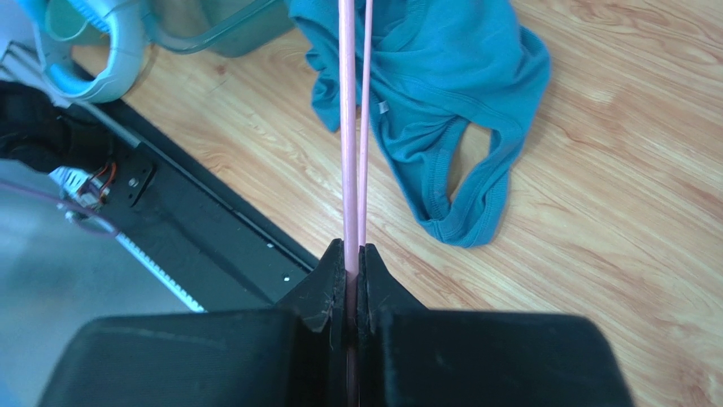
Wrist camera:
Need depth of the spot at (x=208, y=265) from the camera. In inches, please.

17.9in

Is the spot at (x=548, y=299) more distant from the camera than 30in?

No

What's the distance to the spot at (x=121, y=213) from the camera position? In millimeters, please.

509mm

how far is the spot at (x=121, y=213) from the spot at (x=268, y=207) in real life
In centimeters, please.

23.6cm

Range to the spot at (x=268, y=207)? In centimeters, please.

43.9cm

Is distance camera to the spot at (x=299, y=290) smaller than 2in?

No

